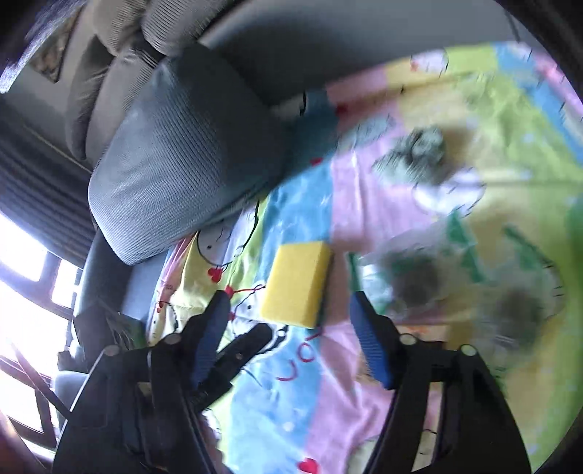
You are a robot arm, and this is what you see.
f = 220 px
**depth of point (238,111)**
31.1 centimetres

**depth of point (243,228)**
38.7 centimetres

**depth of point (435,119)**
22.4 centimetres

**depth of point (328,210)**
27.7 centimetres

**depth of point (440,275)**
13.1 centimetres

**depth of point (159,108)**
28.1 centimetres

